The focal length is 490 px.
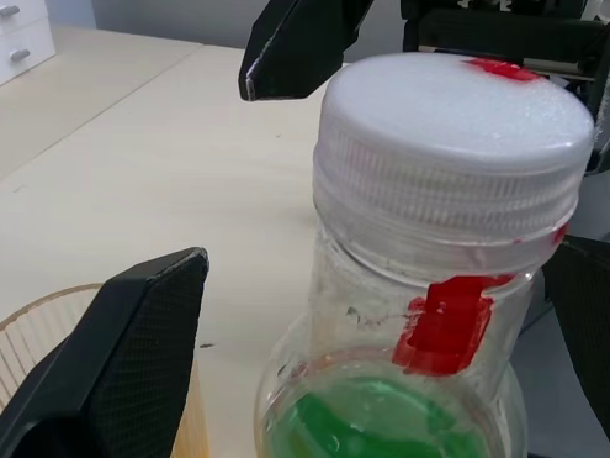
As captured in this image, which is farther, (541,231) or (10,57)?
(10,57)

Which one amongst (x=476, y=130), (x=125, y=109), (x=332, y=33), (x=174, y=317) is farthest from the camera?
(x=125, y=109)

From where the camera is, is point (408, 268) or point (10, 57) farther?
point (10, 57)

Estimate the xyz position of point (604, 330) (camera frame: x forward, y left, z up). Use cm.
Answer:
(7.5, -4.7, -1.6)

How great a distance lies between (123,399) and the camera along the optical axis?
2.55 inches

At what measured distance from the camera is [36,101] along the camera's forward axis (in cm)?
51.5

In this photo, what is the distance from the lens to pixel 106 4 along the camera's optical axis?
0.84 m

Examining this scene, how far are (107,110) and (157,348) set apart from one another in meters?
0.49

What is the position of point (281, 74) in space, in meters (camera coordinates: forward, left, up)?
(0.125, 0.006, 0.040)

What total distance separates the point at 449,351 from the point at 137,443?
0.156ft

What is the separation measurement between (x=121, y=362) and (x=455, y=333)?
47mm

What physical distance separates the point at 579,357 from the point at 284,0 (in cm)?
10.6

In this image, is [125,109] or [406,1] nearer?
[406,1]

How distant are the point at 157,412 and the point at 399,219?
0.153 ft

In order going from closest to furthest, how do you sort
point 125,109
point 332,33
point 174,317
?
1. point 174,317
2. point 332,33
3. point 125,109

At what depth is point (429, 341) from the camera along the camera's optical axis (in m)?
0.07

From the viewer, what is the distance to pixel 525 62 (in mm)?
144

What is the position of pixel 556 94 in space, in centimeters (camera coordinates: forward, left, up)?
(7.0, -3.7, 2.0)

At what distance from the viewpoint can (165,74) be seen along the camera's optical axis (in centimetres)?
60.2

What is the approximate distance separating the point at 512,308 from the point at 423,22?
11.2 cm

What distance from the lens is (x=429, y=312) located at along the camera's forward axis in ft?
0.23

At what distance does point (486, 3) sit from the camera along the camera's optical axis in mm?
148

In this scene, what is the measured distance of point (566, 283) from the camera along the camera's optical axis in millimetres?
86
